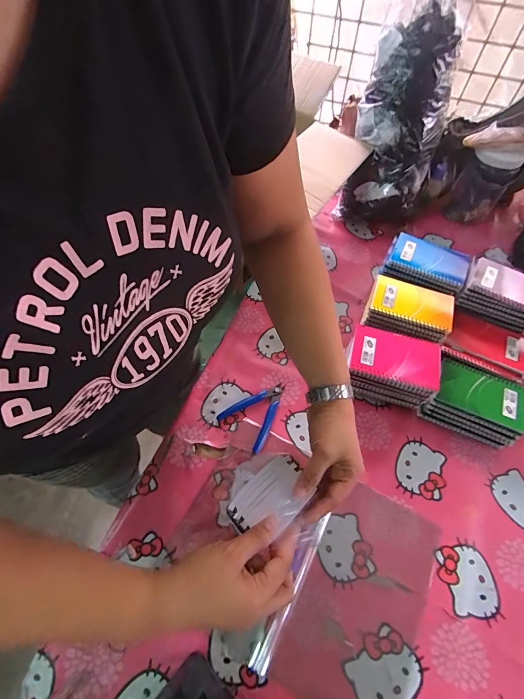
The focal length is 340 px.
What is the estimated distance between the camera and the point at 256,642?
1.309 feet

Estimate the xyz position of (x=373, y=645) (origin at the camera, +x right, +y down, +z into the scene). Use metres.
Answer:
(0.133, 0.353, 0.401)

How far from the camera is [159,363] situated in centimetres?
26.4

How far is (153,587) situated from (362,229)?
76.9 cm

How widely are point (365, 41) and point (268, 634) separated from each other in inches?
44.55

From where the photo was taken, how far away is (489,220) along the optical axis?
0.806 metres

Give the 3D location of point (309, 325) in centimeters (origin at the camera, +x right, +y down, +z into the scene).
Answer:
(5.5, -2.8, 39.1)

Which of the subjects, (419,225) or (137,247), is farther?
(419,225)

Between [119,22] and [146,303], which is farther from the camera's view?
[146,303]

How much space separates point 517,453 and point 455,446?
9.6cm

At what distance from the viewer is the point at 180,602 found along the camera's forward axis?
0.891ft

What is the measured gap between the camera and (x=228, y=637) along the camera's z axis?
1.325ft

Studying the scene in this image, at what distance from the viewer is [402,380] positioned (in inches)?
19.32

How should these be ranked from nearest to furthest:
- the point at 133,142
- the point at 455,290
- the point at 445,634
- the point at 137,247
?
the point at 133,142 < the point at 137,247 < the point at 445,634 < the point at 455,290

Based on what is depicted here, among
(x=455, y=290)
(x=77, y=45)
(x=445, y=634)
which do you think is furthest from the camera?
(x=455, y=290)

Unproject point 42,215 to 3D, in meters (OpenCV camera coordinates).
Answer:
(-0.113, -0.069, 0.173)

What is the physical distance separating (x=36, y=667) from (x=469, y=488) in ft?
1.958

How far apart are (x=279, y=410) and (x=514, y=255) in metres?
0.635

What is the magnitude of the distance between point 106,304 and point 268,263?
0.206 metres

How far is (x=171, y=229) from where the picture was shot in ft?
0.736

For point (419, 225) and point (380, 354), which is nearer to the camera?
point (380, 354)

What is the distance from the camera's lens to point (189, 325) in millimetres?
271

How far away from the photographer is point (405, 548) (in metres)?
0.457
